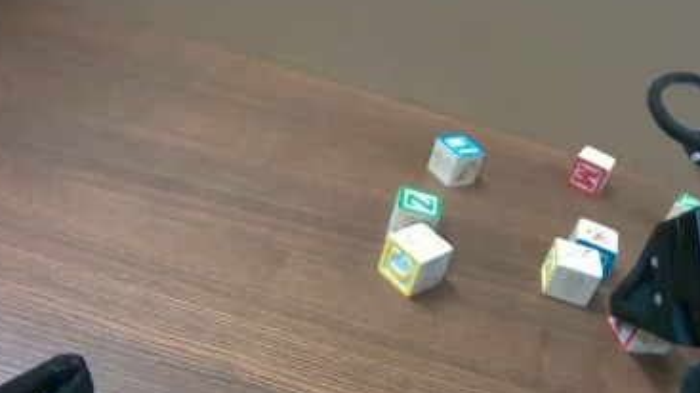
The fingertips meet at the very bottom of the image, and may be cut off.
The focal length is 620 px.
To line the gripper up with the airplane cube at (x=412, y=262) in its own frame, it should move 0.8 cm right and 14.0 cm down.
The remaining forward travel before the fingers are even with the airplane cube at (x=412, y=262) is 23.5 cm.
